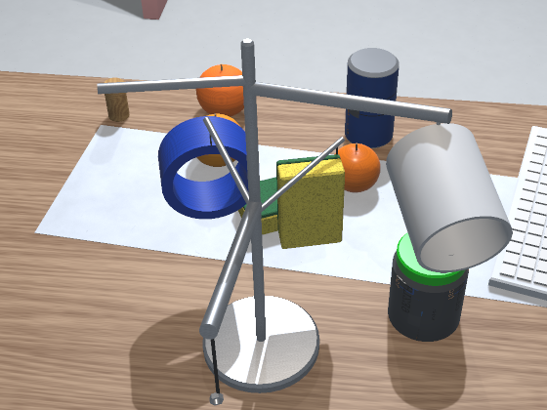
Checking: how far is the mug @ [446, 196] from my camera right now? I need it in millimeters. Roughly is fine. Number only. 606
distance camera point [230, 334]
I need it in millimeters. Roughly is fine. Number only. 928
farther from camera: point [408, 253] than point [375, 116]? no
If I'm looking through this camera, how far away is the jar @ [424, 297]? I need it in millimeters. Roughly is fine. Number only. 878
Which is closer to the camera if you compare the cylinder @ [116, 103] and point [517, 234]? point [517, 234]
What's the distance to the can @ [375, 82] from the camera position? I need it in millimeters. Roughly is fine. Number only. 1094
